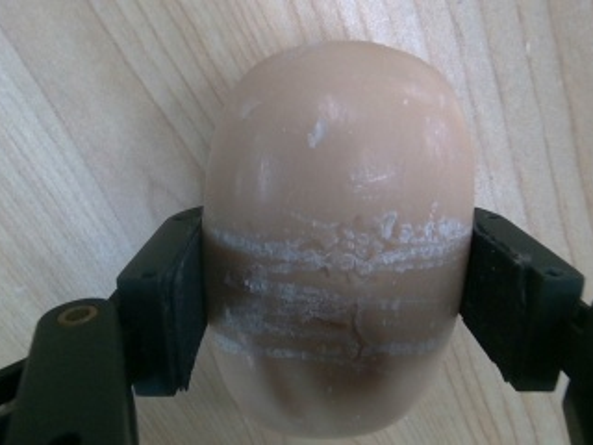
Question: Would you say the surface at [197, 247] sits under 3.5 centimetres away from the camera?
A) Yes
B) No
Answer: B

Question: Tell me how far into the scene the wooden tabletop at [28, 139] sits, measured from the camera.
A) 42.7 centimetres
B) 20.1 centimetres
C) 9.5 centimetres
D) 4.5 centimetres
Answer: C

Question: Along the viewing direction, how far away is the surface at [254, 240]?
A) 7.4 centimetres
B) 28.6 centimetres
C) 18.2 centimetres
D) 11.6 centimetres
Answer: A

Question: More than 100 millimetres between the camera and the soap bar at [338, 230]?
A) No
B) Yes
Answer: A

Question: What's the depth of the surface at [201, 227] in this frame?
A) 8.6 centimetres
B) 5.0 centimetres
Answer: A

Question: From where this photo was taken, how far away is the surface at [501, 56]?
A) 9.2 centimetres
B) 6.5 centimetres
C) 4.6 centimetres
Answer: A

